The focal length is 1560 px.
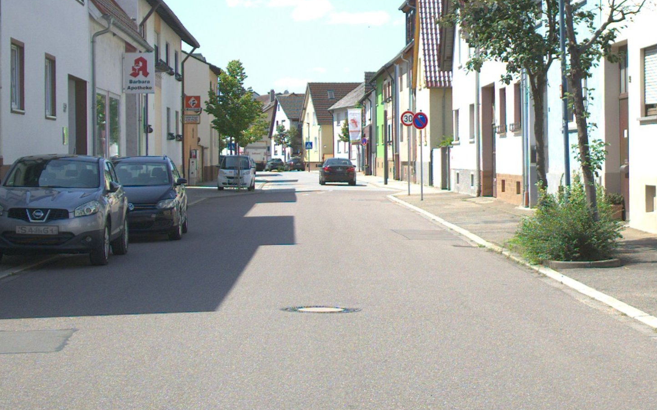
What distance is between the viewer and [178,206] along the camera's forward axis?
28726mm

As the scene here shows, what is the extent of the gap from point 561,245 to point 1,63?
37.2 feet

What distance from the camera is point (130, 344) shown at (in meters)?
12.5

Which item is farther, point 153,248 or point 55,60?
point 55,60

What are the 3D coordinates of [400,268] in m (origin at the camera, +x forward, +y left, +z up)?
(21.03, -0.97, -0.85)

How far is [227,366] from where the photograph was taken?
11.2 meters

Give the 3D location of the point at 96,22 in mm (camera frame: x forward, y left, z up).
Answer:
(39106, 5795, 4533)

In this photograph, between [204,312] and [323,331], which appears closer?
[323,331]

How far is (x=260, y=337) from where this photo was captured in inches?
501

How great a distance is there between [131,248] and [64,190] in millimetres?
2957

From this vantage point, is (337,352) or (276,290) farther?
(276,290)

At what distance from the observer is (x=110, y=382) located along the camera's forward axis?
413 inches

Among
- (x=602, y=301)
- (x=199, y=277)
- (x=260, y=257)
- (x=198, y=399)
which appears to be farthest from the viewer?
(x=260, y=257)

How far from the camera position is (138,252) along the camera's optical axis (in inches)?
984

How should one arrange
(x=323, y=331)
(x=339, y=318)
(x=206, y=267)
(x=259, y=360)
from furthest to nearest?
(x=206, y=267) → (x=339, y=318) → (x=323, y=331) → (x=259, y=360)

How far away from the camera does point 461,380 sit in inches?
411

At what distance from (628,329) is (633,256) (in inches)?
342

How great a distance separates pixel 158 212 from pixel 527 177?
18.1m

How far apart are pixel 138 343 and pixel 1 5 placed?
53.3ft

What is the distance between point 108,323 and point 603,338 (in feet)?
14.5

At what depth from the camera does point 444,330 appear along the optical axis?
13.4 meters

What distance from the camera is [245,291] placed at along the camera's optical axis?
17.3 metres

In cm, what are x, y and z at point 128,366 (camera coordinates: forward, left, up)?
(1124, 143, -115)
